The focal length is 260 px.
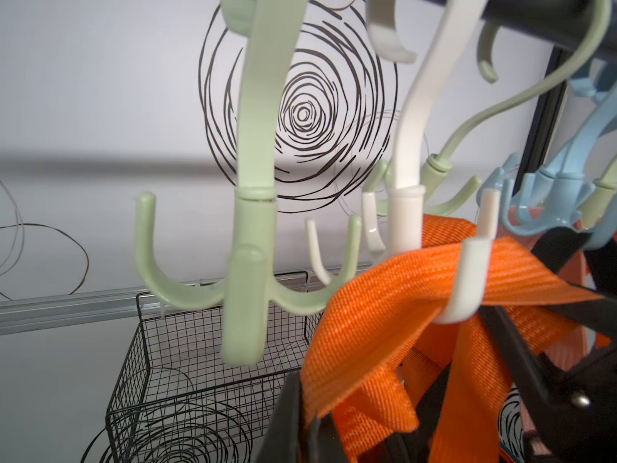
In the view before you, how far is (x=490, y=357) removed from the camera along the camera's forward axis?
0.437 feet

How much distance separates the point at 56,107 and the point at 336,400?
1.387ft

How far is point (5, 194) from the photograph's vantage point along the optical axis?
307 mm

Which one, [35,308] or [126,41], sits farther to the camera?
[35,308]

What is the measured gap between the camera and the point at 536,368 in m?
0.122

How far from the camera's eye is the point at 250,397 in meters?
0.536

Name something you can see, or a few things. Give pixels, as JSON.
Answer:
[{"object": "white hook", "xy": [466, 281]}]

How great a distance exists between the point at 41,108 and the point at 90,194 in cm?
10.0

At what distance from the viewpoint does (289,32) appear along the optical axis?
0.221 ft

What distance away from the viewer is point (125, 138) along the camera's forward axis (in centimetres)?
33.2

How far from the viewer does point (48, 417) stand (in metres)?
0.407

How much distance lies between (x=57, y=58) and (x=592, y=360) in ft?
1.649

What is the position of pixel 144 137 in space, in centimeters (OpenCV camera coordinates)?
(-21.8, -11.6, 33.9)

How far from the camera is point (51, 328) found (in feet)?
1.201

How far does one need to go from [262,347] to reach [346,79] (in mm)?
416

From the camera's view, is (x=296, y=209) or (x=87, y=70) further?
(x=296, y=209)

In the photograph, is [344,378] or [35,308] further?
[35,308]

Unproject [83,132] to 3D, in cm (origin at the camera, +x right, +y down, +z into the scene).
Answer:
(-28.0, -11.6, 31.5)
